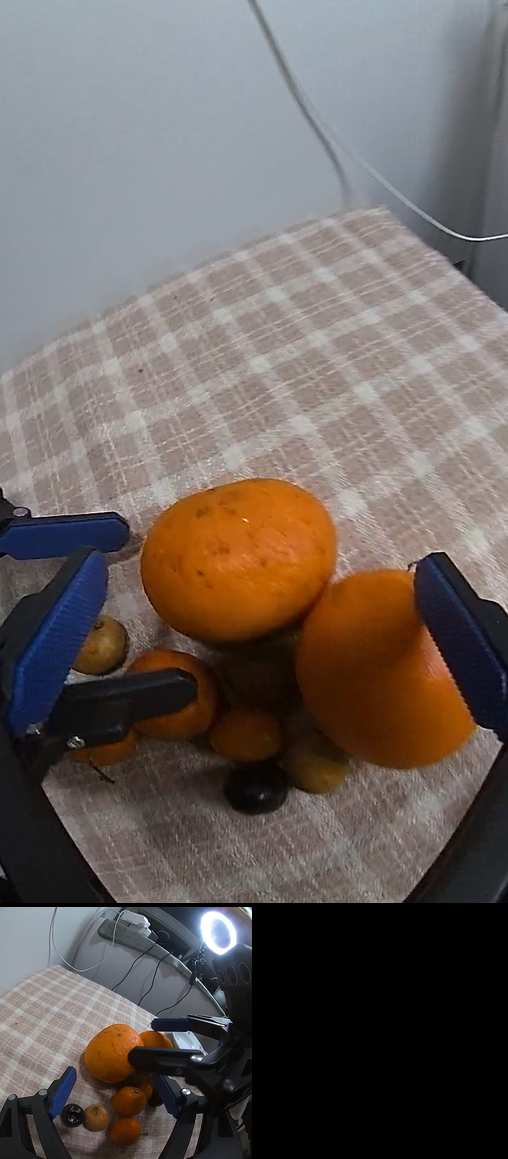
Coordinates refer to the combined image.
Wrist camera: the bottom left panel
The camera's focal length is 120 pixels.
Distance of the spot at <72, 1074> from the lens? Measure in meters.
0.099 meters

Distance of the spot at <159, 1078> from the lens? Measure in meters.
0.099 meters

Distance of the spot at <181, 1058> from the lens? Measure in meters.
0.072 meters

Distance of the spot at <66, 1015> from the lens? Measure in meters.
0.176 meters

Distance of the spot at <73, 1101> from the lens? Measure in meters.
0.104 meters

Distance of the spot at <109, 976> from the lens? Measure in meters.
0.446 meters

